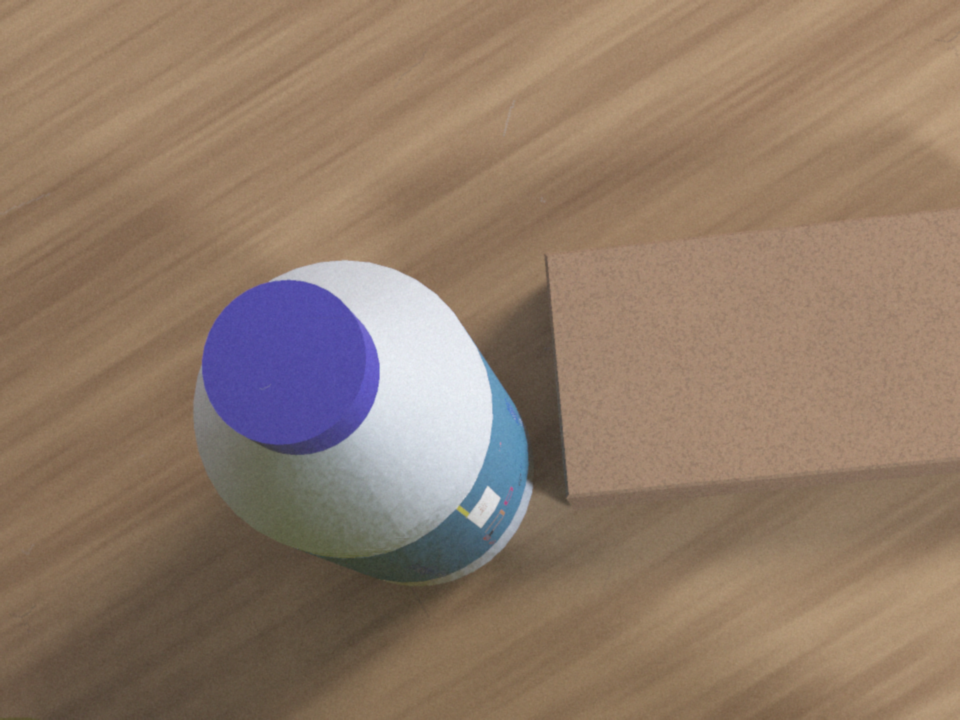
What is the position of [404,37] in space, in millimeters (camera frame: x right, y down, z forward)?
(-21, -89, 458)

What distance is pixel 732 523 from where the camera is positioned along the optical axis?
0.420m

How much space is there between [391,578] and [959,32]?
8.12 inches

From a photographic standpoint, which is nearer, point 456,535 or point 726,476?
point 456,535

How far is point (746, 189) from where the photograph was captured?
0.437 metres

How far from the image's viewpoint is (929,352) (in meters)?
0.397

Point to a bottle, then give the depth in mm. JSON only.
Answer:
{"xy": [361, 425], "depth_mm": 308}

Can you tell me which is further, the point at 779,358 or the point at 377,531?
the point at 779,358

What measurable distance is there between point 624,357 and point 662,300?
0.017 meters

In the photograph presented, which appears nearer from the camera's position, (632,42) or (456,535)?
(456,535)

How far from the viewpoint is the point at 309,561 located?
432 mm

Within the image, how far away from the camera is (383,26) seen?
1.509 feet

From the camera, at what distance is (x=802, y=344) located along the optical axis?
1.317 ft

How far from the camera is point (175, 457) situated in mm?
443

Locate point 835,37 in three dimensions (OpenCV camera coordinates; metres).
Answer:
(0.095, -0.086, 0.442)

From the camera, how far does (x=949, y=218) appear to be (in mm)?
403

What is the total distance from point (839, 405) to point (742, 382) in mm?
24

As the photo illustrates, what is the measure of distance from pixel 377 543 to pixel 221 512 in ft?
0.388
